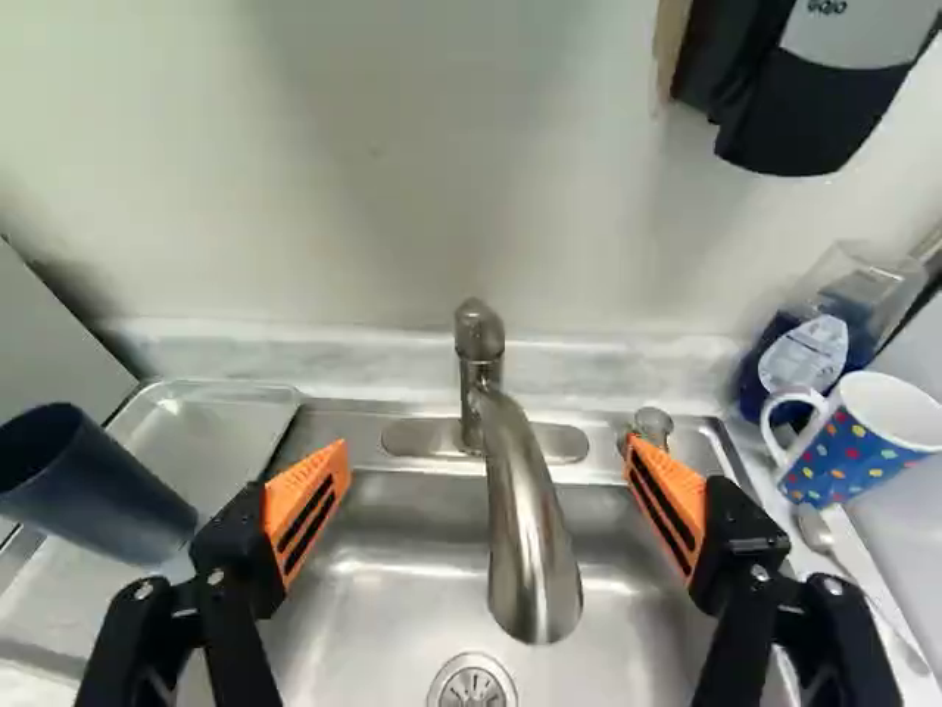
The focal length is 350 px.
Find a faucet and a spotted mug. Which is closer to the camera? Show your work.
Faucet: at (524, 545), depth ≈ 18.1 cm
Spotted mug: at (854, 441), depth ≈ 29.6 cm
Compare the depths: 18.1 < 29.6
Answer: faucet
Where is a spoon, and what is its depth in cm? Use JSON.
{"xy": [819, 530], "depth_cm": 34.7}
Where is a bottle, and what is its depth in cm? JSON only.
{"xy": [810, 355], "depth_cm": 34.5}
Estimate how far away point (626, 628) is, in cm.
46.4
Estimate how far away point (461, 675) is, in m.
0.453
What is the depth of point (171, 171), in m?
0.341
